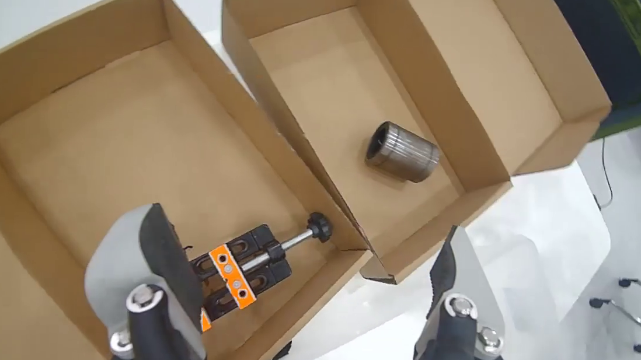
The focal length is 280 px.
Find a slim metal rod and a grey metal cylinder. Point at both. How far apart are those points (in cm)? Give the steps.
Slim metal rod: pixel (305, 235), depth ~ 28.4 cm
Grey metal cylinder: pixel (406, 156), depth ~ 31.3 cm
Difference across the image ~ 14.3 cm
Depth difference = 31.3 - 28.4 = 2.9 cm
Straight-line distance = sqrt(difference across the image**2 + depth difference**2) = sqrt(14.3**2 + 2.9**2) = 14.6 cm
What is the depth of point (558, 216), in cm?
45.4
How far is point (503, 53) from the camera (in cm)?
38.4
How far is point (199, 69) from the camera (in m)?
0.291
